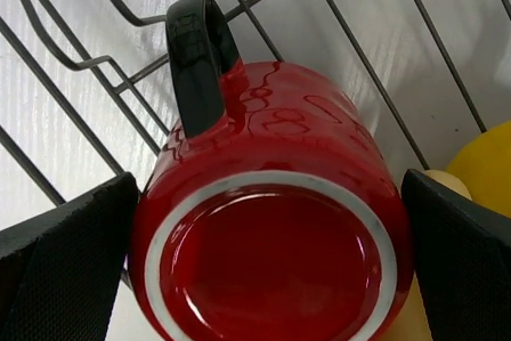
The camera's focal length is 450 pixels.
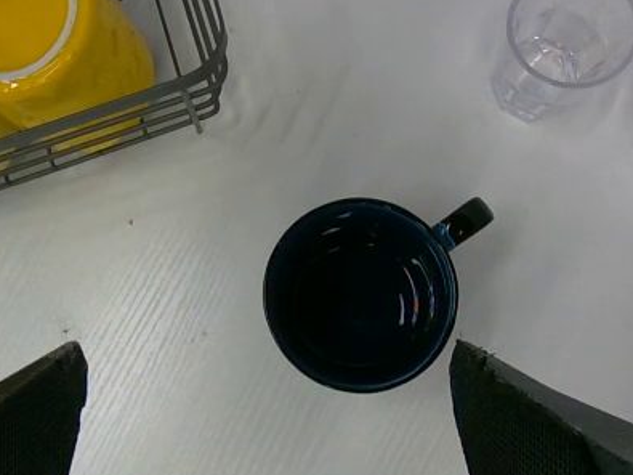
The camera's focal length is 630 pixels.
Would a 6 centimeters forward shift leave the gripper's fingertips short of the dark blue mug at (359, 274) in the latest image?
Yes.
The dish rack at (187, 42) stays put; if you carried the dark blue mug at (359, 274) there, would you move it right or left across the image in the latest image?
Left.
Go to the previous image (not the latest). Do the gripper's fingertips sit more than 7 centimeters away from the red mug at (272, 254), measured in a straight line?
No.
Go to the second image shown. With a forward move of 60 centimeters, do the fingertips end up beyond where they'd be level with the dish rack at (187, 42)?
Yes.
